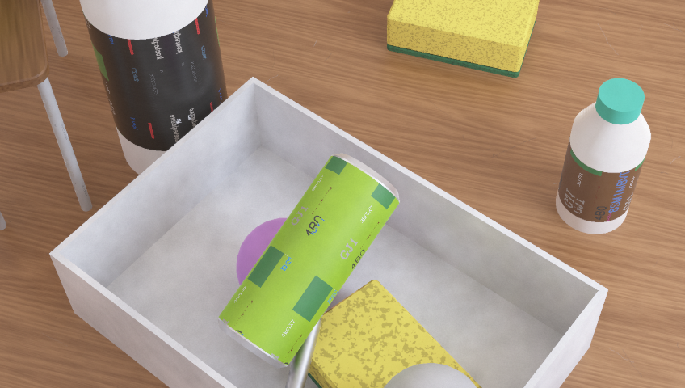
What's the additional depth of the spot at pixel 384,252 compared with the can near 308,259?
Roughly 12.9 cm.
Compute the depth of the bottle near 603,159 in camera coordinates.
Roughly 72.5 cm.
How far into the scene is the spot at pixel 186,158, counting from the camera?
Roughly 76.8 cm.
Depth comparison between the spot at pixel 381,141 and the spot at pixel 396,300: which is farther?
The spot at pixel 381,141.
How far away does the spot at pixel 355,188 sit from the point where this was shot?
Roughly 66.0 cm.
